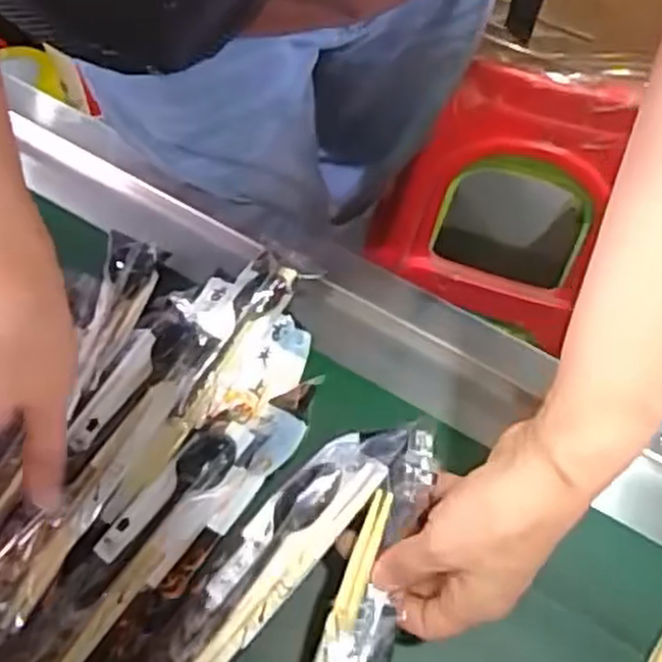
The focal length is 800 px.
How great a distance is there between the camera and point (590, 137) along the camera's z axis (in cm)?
89.2

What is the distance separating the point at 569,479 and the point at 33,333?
9.79 inches

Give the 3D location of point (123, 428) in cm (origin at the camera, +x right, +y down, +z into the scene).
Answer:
(-12.2, 5.8, 46.5)

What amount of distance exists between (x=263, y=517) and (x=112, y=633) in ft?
0.341

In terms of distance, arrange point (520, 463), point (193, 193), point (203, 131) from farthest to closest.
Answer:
1. point (193, 193)
2. point (203, 131)
3. point (520, 463)

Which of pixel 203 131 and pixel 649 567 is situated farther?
pixel 203 131

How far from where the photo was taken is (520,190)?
1.375 metres

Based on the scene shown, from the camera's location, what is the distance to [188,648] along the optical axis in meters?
0.420

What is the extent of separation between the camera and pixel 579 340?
1.084 feet

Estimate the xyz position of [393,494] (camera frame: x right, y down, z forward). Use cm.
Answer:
(3.1, 8.3, 40.4)

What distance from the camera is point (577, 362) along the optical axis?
330mm

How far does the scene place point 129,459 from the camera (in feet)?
1.515

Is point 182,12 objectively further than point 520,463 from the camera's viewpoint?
Yes

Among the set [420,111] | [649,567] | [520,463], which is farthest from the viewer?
[420,111]

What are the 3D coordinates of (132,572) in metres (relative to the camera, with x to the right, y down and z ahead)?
(-0.111, 0.135, 0.441)

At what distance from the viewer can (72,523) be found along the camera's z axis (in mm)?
440

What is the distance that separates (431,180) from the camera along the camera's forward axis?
38.93 inches

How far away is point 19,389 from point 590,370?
0.826 ft

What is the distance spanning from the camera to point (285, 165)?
23.35 inches

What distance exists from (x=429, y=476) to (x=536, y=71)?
0.587 metres

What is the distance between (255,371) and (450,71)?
1.123 feet

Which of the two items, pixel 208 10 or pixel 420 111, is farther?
pixel 420 111

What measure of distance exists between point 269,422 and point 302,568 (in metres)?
0.118
